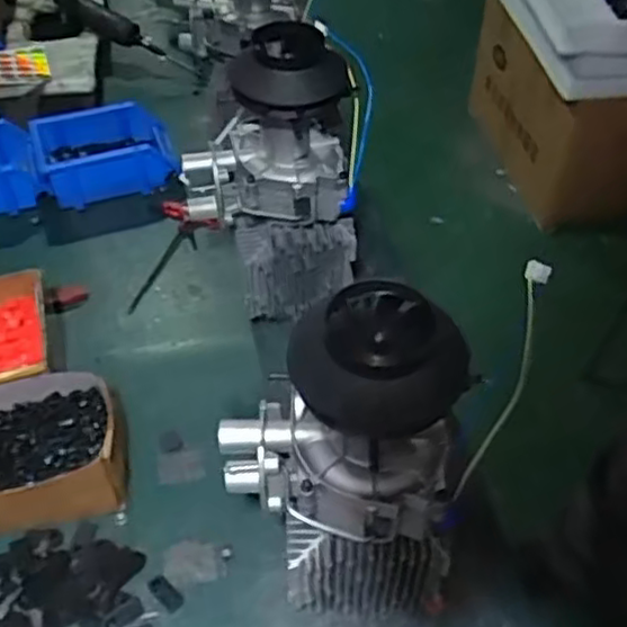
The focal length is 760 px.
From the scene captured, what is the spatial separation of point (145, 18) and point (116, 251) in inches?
24.46

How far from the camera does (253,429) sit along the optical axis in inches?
20.60

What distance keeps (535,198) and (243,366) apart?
1287 mm

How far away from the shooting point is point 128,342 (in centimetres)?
87.7

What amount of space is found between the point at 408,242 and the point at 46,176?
4.030ft

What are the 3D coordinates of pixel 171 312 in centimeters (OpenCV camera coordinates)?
(-16.9, -0.1, 90.2)

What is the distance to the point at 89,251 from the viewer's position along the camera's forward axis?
0.965m

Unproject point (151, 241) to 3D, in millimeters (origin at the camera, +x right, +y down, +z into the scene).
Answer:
(-211, -94, 982)

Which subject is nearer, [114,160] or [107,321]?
[107,321]

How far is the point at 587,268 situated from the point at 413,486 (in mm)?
1584

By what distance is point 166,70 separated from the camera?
1.224 meters

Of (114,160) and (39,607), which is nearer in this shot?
(39,607)

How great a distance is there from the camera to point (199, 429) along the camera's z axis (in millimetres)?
792

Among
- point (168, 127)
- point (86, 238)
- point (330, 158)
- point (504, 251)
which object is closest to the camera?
point (330, 158)

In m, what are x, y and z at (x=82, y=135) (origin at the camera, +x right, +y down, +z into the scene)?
(-0.330, -0.255, 1.073)

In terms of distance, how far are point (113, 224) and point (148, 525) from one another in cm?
44.7

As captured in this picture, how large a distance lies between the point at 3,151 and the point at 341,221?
0.575 m

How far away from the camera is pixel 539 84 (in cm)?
195.0

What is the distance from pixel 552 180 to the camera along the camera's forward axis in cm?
188.0

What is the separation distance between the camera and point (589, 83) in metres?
1.662

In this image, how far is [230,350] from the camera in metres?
0.877

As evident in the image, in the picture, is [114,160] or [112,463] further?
[114,160]

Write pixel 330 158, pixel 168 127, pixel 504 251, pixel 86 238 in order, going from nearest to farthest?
pixel 330 158
pixel 86 238
pixel 168 127
pixel 504 251
